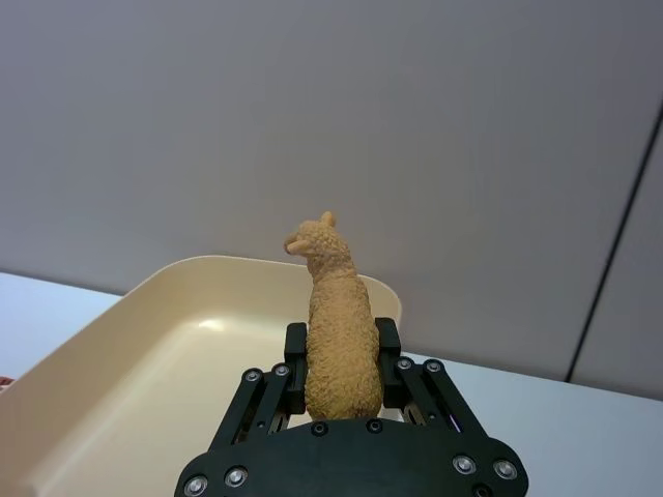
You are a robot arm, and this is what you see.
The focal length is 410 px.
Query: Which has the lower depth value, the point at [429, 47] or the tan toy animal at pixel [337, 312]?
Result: the tan toy animal at pixel [337, 312]
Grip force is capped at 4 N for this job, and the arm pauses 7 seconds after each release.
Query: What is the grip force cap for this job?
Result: 4 N
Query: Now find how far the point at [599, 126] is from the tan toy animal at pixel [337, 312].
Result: 25.4 centimetres
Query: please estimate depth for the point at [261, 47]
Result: 32.7 centimetres
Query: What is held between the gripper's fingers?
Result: A tan, woolly toy animal
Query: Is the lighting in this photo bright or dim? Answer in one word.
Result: Dim
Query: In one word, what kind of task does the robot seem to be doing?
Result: Moving
